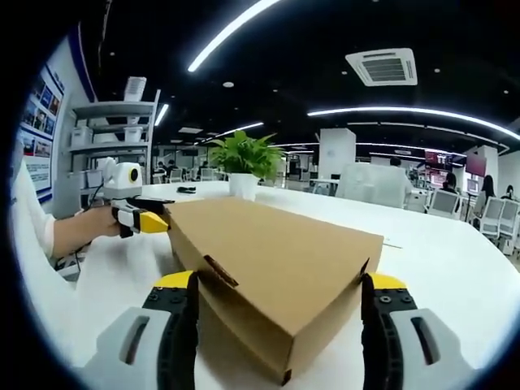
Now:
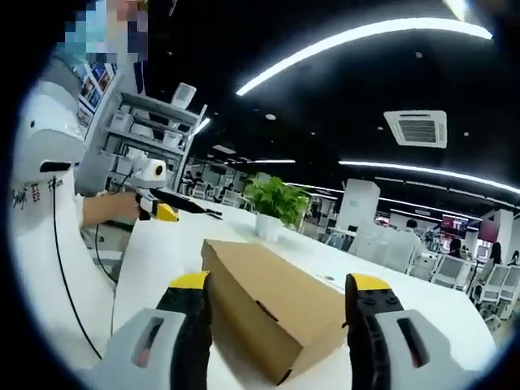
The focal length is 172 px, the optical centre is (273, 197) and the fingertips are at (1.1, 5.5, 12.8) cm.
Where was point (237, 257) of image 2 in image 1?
[195, 213]
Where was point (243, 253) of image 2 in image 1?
[204, 208]
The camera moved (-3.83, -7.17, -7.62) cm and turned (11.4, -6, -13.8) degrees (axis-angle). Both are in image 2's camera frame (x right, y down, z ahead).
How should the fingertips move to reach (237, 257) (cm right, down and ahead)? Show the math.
Match in image 1: (195, 213)
Lens distortion: too large to triangulate
Depth ≈ 30.3 cm
Right of the camera ≈ -6.7 cm
Down from the camera ≈ 11.2 cm
From the fingertips = (right, down, depth) - fingertips = (-6.7, 11.2, 30.3) - (1.1, 5.5, 12.8) = (-7.8, 5.7, 17.5) cm
Between the fingers? no
